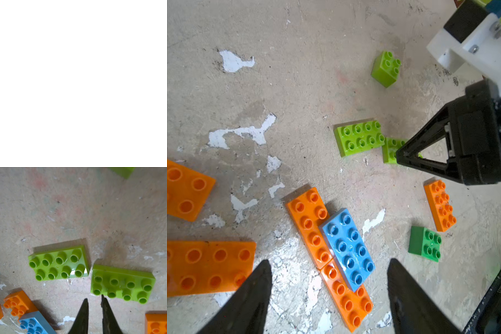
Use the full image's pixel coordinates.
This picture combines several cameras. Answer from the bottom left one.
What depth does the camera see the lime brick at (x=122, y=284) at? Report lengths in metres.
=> around 0.092 metres
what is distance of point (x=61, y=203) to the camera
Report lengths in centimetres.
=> around 9.1 centimetres
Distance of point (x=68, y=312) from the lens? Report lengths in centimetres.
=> around 14.7 centimetres
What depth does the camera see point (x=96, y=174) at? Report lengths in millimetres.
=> around 75 millimetres
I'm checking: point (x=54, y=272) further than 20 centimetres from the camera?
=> nope
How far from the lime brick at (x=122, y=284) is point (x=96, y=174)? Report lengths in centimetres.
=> around 9.6 centimetres
